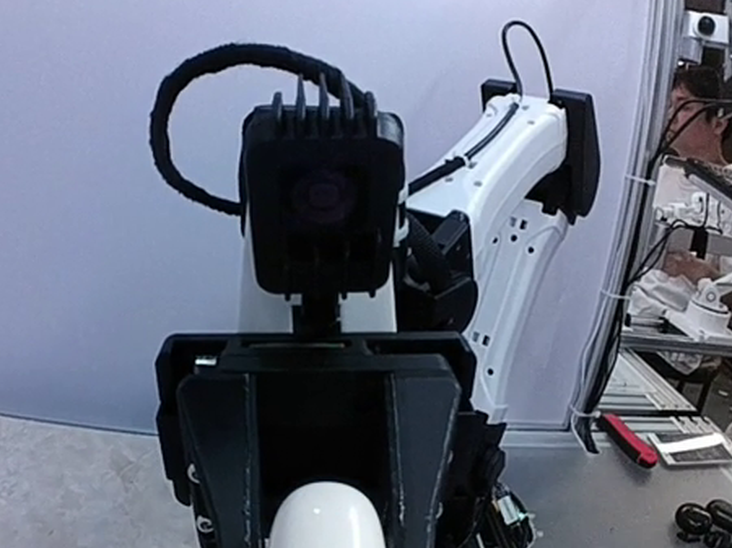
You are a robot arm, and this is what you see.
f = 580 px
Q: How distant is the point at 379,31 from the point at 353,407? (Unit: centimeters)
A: approx 53.6 centimeters
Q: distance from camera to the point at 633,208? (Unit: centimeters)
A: 67.3 centimeters, roughly.
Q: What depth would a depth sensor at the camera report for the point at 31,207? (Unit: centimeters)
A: It's roughly 61.2 centimeters from the lens.
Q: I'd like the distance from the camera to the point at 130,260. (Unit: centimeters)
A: Approximately 64.6 centimeters.
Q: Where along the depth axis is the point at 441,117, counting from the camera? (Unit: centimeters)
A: Around 63.5 centimeters.
